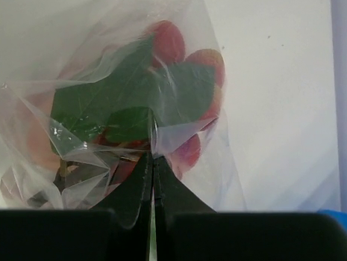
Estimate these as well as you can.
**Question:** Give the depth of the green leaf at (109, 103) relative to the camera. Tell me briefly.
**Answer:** Close to 167 mm.

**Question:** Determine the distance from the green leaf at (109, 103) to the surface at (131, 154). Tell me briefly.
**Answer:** I get 33 mm.

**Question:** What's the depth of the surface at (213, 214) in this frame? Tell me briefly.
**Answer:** It's 34 mm away.

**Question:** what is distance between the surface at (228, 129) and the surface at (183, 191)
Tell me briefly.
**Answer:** About 267 mm, straight-line.

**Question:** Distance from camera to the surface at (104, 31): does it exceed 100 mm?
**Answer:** Yes

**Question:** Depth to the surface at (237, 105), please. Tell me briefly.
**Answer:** 358 mm or so.

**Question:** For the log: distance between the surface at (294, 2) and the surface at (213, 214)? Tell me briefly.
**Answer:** Around 447 mm, point to point.

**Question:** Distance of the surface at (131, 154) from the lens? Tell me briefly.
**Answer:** Roughly 157 mm from the viewpoint.

